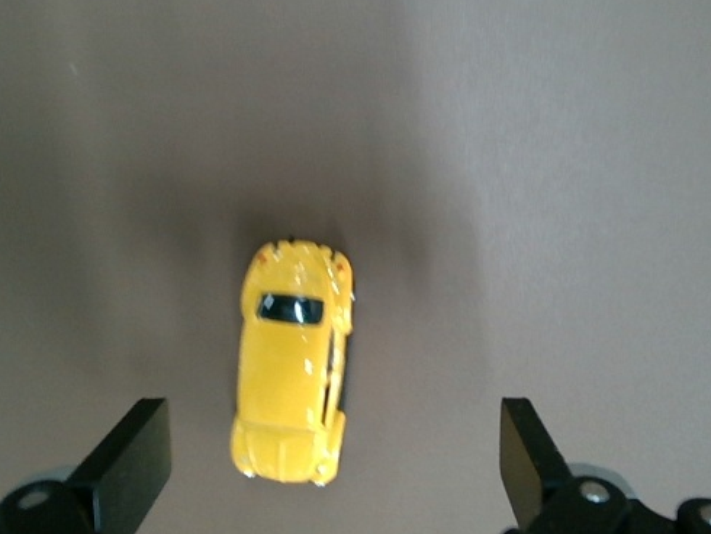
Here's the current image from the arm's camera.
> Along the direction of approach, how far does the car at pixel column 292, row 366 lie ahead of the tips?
49 millimetres
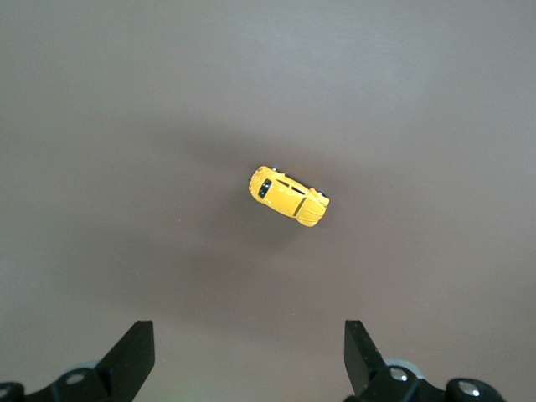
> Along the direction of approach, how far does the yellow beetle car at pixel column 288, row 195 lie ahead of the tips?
243 millimetres
